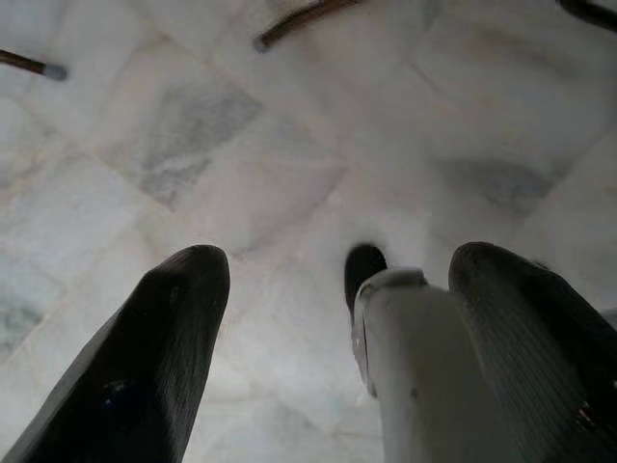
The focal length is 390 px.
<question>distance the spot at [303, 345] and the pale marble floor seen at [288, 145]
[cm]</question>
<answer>It comes to 34.5 cm.</answer>
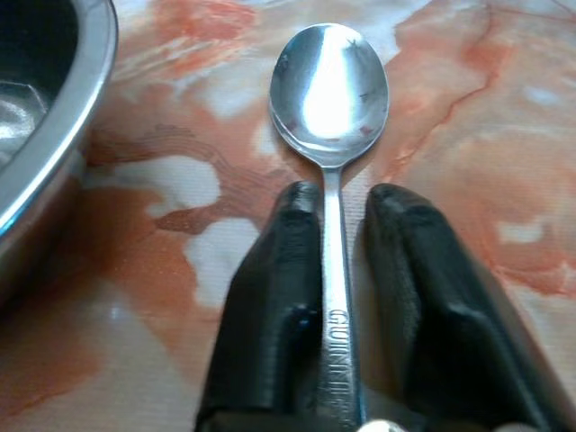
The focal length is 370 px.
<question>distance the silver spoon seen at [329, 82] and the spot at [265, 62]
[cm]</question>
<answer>It comes to 3.6 cm.</answer>
